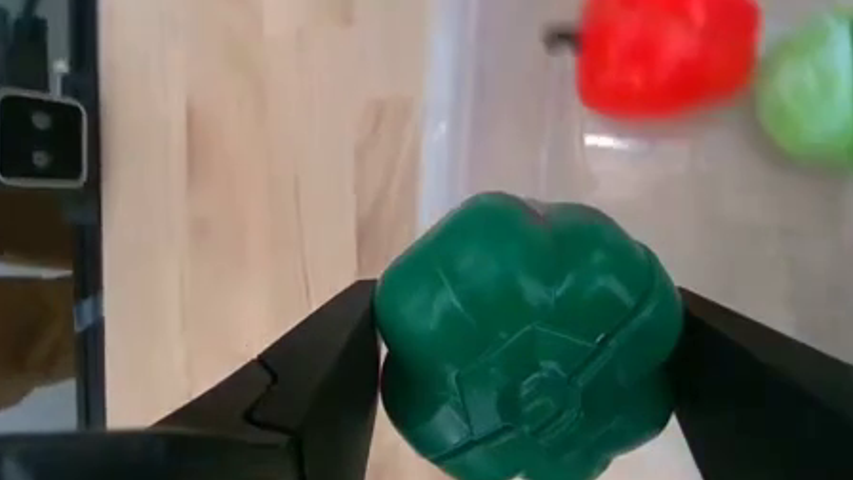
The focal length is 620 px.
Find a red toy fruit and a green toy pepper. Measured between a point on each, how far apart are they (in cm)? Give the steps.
Red toy fruit: at (671, 10), depth ≈ 17.8 cm
Green toy pepper: at (530, 303), depth ≈ 8.6 cm
Offset across the image ≈ 8.7 cm
Depth offset = 17.8 - 8.6 = 9.2 cm
Distance = sqrt(offset across the image^2 + depth offset^2) = sqrt(8.7^2 + 9.2^2) = 12.7 cm
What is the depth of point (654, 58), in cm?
18.1
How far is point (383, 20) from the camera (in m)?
0.267
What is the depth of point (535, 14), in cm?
24.4
